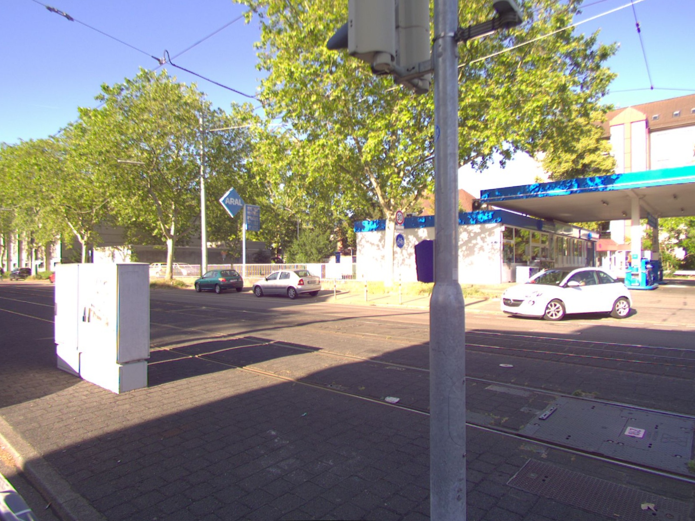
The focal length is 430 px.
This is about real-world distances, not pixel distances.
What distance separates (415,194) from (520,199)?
577 centimetres

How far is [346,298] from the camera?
821 inches

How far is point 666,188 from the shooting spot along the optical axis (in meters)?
20.1

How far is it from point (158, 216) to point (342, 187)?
20942mm

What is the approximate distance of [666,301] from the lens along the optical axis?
16.0m

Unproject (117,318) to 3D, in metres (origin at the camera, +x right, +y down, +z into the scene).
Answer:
(-2.46, 0.60, 4.53)

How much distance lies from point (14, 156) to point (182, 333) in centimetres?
5209

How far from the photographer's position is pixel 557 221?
31882mm

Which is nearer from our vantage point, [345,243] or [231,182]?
[231,182]

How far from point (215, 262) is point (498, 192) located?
37912 millimetres

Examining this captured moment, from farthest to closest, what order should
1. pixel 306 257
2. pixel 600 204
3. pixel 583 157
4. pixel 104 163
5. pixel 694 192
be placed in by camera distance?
pixel 583 157 > pixel 306 257 > pixel 104 163 > pixel 600 204 > pixel 694 192

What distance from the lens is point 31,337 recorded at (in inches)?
330

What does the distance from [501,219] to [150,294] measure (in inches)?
826

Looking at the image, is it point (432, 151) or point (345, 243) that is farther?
point (345, 243)

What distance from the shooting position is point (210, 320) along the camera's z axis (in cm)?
1091

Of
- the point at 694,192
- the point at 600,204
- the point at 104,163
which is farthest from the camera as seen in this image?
the point at 104,163

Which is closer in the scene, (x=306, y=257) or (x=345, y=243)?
(x=306, y=257)

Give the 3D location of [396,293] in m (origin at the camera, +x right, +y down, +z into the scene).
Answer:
(2.35, 1.52, 20.86)

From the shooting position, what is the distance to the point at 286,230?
6239cm

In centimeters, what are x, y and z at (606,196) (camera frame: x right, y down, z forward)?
(1298, -310, 2226)

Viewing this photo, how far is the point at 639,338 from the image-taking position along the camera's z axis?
27.4 feet

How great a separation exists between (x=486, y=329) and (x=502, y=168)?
529 inches

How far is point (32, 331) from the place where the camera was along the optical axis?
9265 mm
